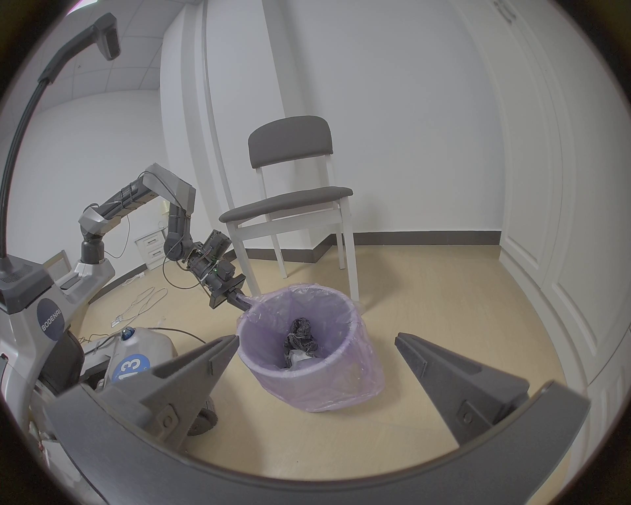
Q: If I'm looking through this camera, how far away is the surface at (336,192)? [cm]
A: 41.6 centimetres
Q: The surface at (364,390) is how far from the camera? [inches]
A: 8.7 inches
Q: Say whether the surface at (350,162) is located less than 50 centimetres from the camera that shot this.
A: no
